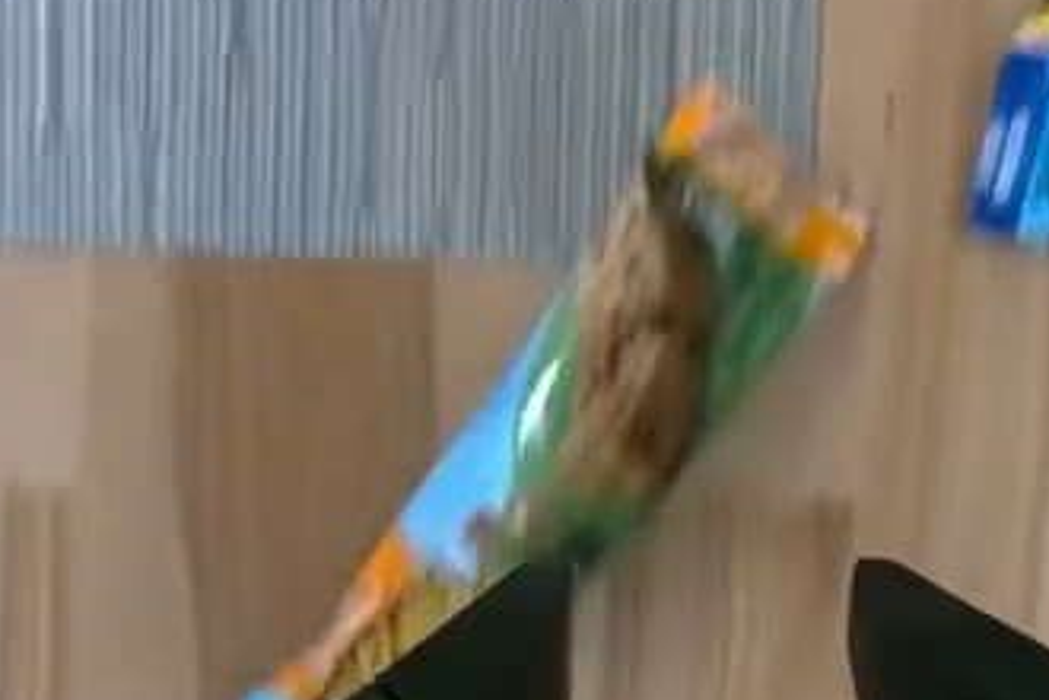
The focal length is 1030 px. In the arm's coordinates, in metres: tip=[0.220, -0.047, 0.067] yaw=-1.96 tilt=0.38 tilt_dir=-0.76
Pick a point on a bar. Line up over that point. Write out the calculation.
Bar: pixel (564, 424)
Spot straight below the gripper: (639, 545)
Gap right in the image ≈ -0.014 m
Gap up in the image ≈ 0.020 m
Image right, in the arm's axes = (cos(yaw), sin(yaw)) = (cos(-1.96), sin(-1.96)) = (-0.379, -0.925)
Image up, in the arm's axes = (-sin(yaw), cos(yaw)) = (0.925, -0.379)
Move = gap right × image right + gap up × image up = -0.014 × (-0.379, -0.925) + 0.020 × (0.925, -0.379) = (0.024, 0.005) m
Target = tip + move = (0.220, -0.047) + (0.024, 0.005) = (0.244, -0.042) m
Length of the move = √(0.024² + 0.005²) = 0.025 m
Already lined up (within 0.02 m)? 0.025 ≥ 0.02, so no
